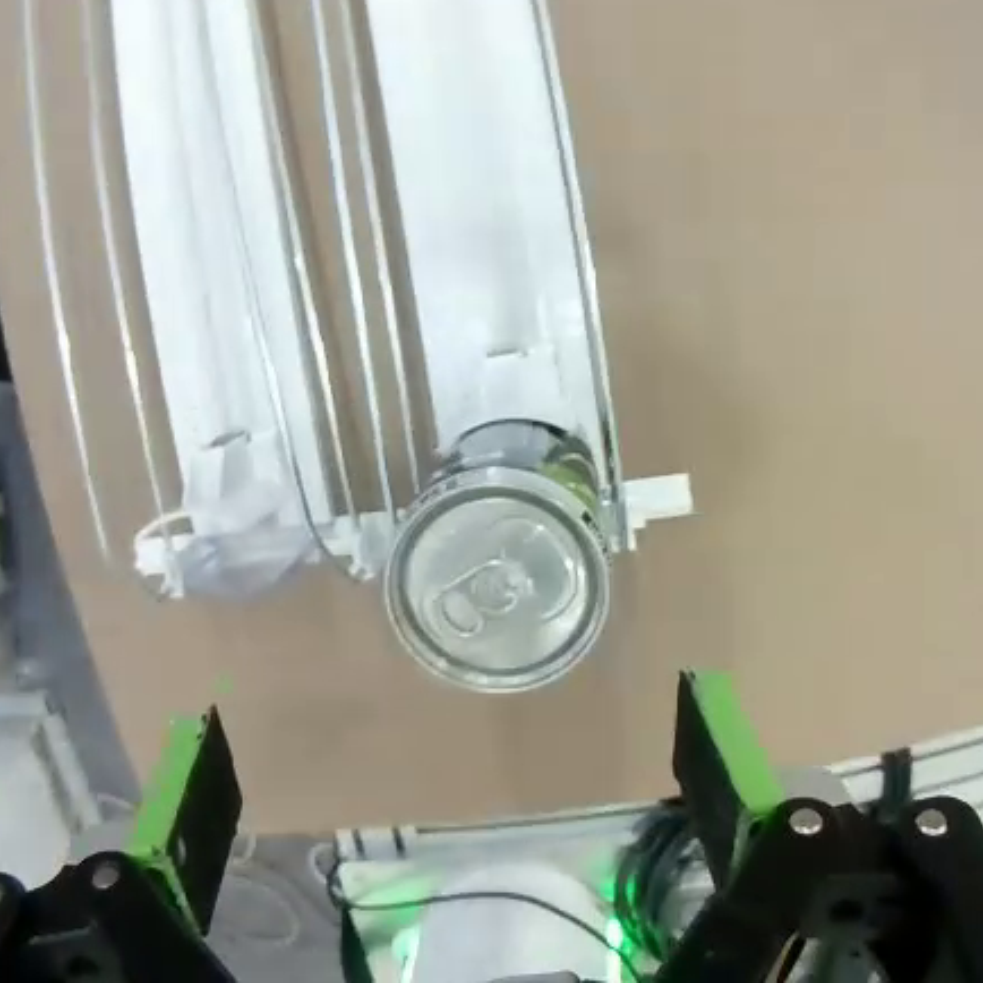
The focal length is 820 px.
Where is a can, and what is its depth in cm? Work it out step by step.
Location: (497, 576)
Endpoints: (390, 556), (608, 556)
Size in the image = 608 - 390 = 218 px
Actual size ≈ 5.2 cm
Depth = focal length × actual size / size in the image = 820 × 5.2 / 218 = 19.6 cm
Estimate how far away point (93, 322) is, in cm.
34.8
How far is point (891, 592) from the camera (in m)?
0.32
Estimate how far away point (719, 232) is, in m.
0.30
